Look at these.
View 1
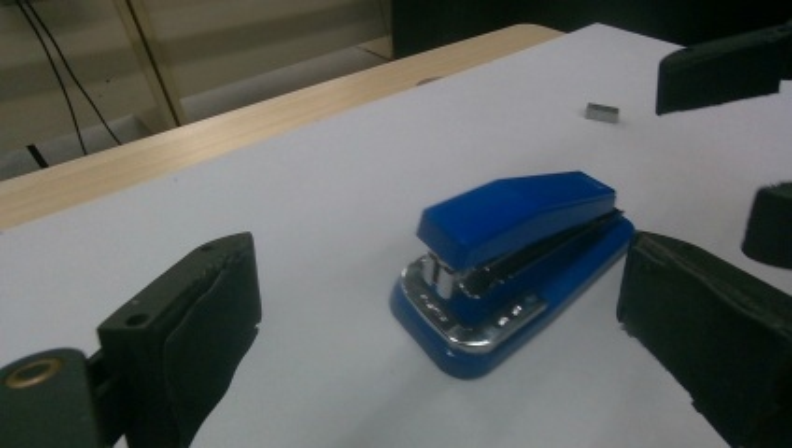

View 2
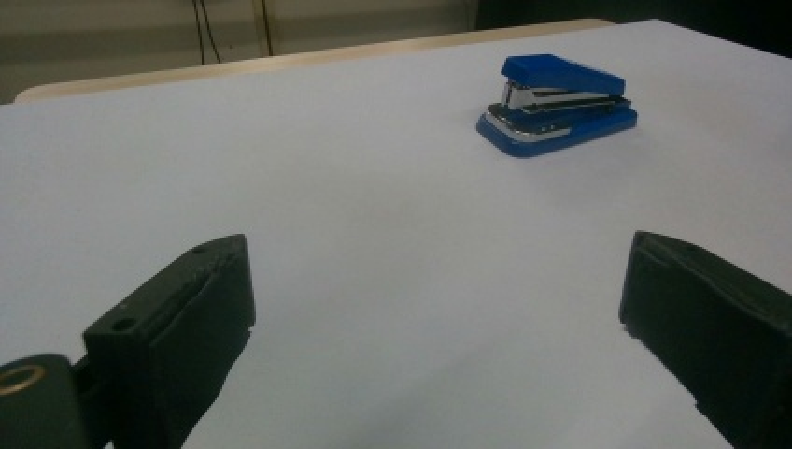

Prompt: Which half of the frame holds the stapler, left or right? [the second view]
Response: right

